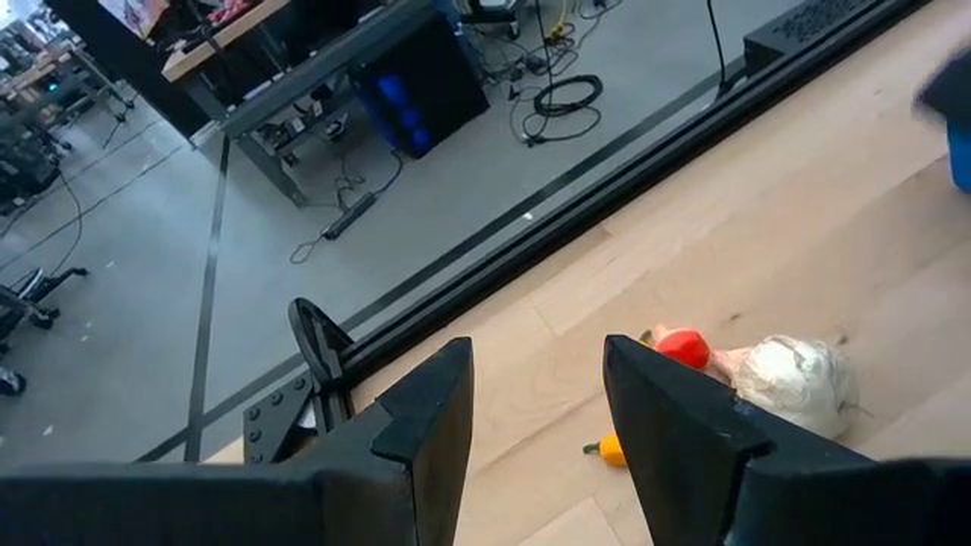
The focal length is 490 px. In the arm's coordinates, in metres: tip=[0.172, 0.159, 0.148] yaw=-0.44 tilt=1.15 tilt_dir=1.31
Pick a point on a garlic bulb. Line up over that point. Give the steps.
Garlic bulb: pixel (791, 373)
Where the gripper would land: below the image
Error right in the image ≈ 0.077 m
Error up in the image ≈ 0.050 m
Image right, in the arm's axes = (cos(yaw), sin(yaw)) = (cos(-0.44), sin(-0.44)) = (0.905, -0.426)
Image up, in the arm's axes = (-sin(yaw), cos(yaw)) = (0.426, 0.905)
Move = error right × image right + error up × image up = 0.077 × (0.905, -0.426) + 0.050 × (0.426, 0.905) = (0.091, 0.012) m
Goal = tip + move = (0.172, 0.159) + (0.091, 0.012) = (0.263, 0.171) m
Length of the move = √(0.091² + 0.012²) = 0.092 m
Lined up before moving (within 0.02 m)? 0.092 ≥ 0.02, so no
